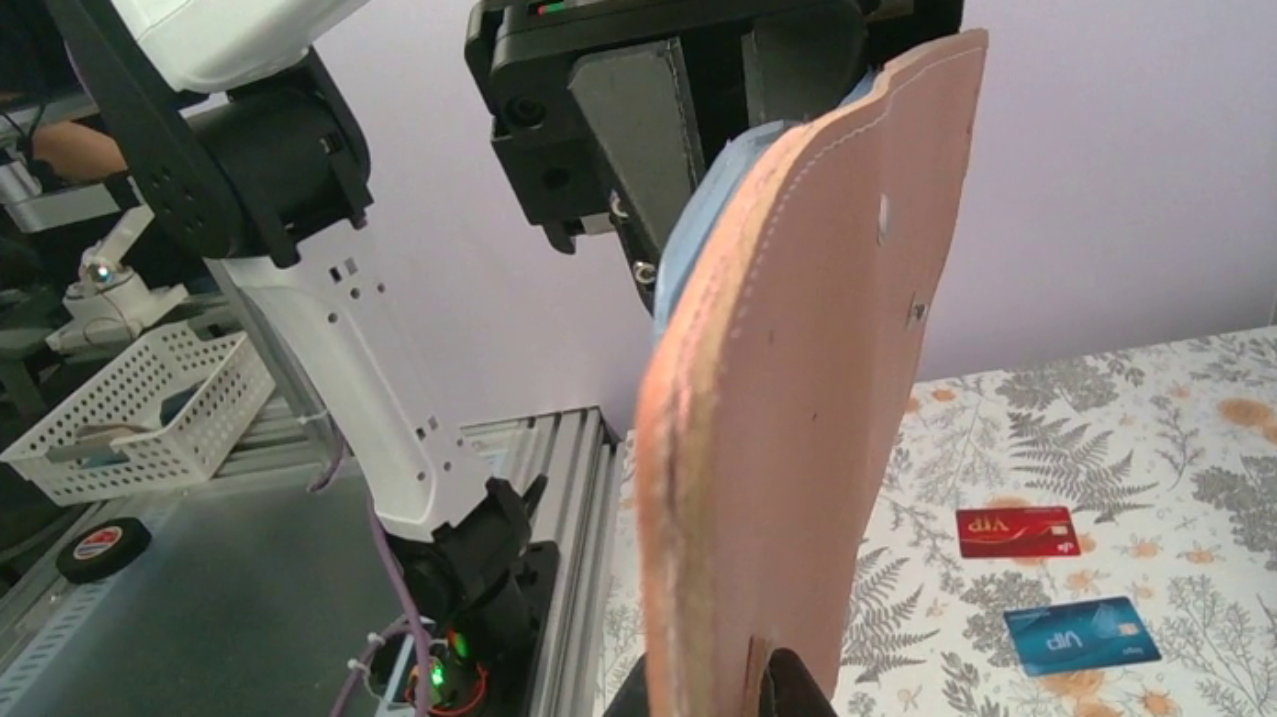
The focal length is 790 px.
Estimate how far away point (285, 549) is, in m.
0.757
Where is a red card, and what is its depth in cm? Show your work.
Location: (1026, 532)
Edges: (960, 533), (1074, 531)
Size in the image = √((1074 - 960)² + (533 - 531)²) = 114 px
Real size ≈ 8.4 cm
Distance = focal length × real size / size in the image = 790 × 8.4 / 114 = 58.2 cm
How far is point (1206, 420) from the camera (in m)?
0.668
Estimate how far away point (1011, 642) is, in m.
0.527
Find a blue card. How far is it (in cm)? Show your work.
Location: (1079, 635)
Edges: (1013, 644), (1146, 627)
Size in the image = √((1146 - 1013)² + (644 - 627)²) = 134 px
Real size ≈ 8.7 cm
Distance = focal length × real size / size in the image = 790 × 8.7 / 134 = 51.3 cm
